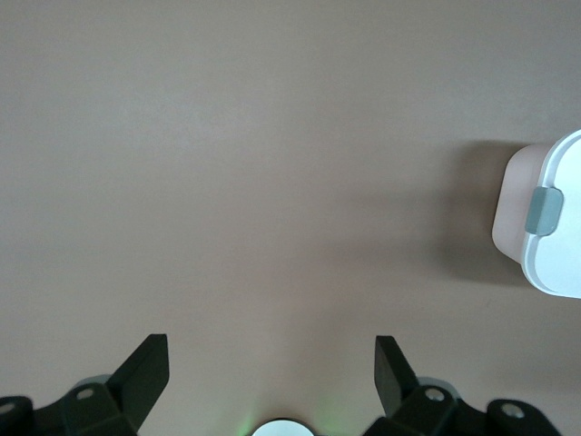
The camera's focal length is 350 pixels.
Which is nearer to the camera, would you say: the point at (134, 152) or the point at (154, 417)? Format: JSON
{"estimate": "point at (134, 152)"}
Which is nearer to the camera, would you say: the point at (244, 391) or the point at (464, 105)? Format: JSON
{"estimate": "point at (464, 105)"}
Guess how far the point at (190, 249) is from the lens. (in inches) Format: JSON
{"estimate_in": 25.8}
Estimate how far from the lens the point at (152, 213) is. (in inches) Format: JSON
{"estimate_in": 25.2}
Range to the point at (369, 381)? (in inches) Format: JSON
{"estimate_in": 27.9}
